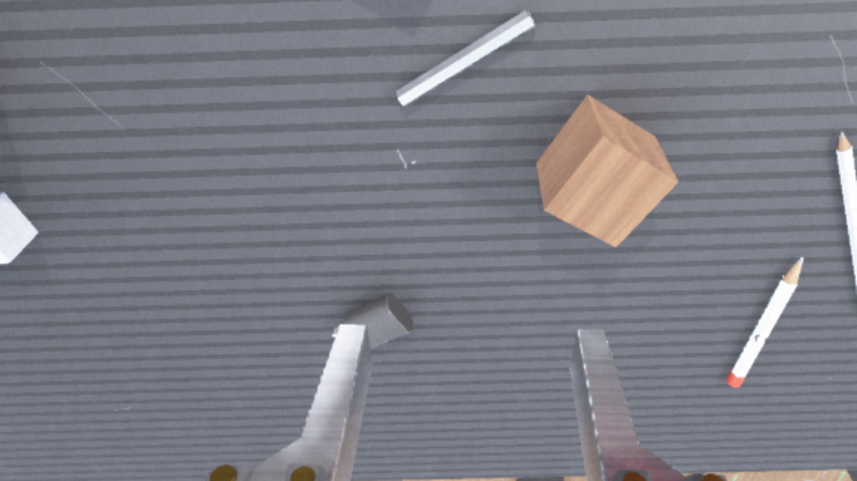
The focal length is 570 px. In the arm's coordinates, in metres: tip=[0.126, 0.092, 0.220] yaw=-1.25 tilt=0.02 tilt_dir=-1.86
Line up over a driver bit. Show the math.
Driver bit: at (465, 58)
Going straight down, the gripper lands at: (470, 80)
Offset right in the picture ≈ -0.002 m
Offset up in the picture ≈ 0.013 m
Picture right, in the arm's axes = (cos(yaw), sin(yaw)) = (cos(-1.25), sin(-1.25)) = (0.315, -0.949)
Picture up, in the arm's axes = (-sin(yaw), cos(yaw)) = (0.949, 0.315)
Move = offset right · picture right + offset up · picture up = -0.002 · (0.315, -0.949) + 0.013 · (0.949, 0.315) = (0.012, 0.006) m
Target = tip + move = (0.126, 0.092) + (0.012, 0.006) = (0.138, 0.098) m
Length of the move = √(0.012² + 0.006²) = 0.013 m
Already lined up (within 0.02 m)? 0.013 < 0.02, so yes
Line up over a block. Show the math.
Block: at (602, 173)
Going straight down, the gripper lands at: (470, 80)
Offset right in the picture ≈ 0.061 m
Offset up in the picture ≈ -0.025 m
Picture right, in the arm's axes = (cos(yaw), sin(yaw)) = (cos(-1.25), sin(-1.25)) = (0.315, -0.949)
Picture up, in the arm's axes = (-sin(yaw), cos(yaw)) = (0.949, 0.315)
Move = offset right · picture right + offset up · picture up = 0.061 · (0.315, -0.949) + (-0.025) · (0.949, 0.315) = (-0.005, -0.066) m
Target = tip + move = (0.126, 0.092) + (-0.005, -0.066) = (0.121, 0.026) m
Length of the move = √((-0.005)² + (-0.066)²) = 0.066 m
Already lined up (within 0.02 m)? 0.066 ≥ 0.02, so no
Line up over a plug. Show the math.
Plug: at (380, 319)
Going straight down, the gripper lands at: (470, 80)
Offset right in the picture ≈ -0.055 m
Offset up in the picture ≈ -0.147 m
Picture right, in the arm's axes = (cos(yaw), sin(yaw)) = (cos(-1.25), sin(-1.25)) = (0.315, -0.949)
Picture up, in the arm's axes = (-sin(yaw), cos(yaw)) = (0.949, 0.315)
Move = offset right · picture right + offset up · picture up = -0.055 · (0.315, -0.949) + (-0.147) · (0.949, 0.315) = (-0.157, 0.006) m
Target = tip + move = (0.126, 0.092) + (-0.157, 0.006) = (-0.031, 0.098) m
Length of the move = √((-0.157)² + 0.006²) = 0.157 m
Already lined up (within 0.02 m)? 0.157 ≥ 0.02, so no
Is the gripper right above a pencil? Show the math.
Pencil: at (854, 224)
Going straight down, the gripper lands at: (470, 80)
Offset right in the picture ≈ 0.223 m
Offset up in the picture ≈ -0.079 m
Picture right, in the arm's axes = (cos(yaw), sin(yaw)) = (cos(-1.25), sin(-1.25)) = (0.315, -0.949)
Picture up, in the arm's axes = (-sin(yaw), cos(yaw)) = (0.949, 0.315)
Move = offset right · picture right + offset up · picture up = 0.223 · (0.315, -0.949) + (-0.079) · (0.949, 0.315) = (-0.005, -0.237) m
Target = tip + move = (0.126, 0.092) + (-0.005, -0.237) = (0.121, -0.145) m
Length of the move = √((-0.005)² + (-0.237)²) = 0.237 m
Lined up (within 0.02 m)? 0.237 ≥ 0.02, so no
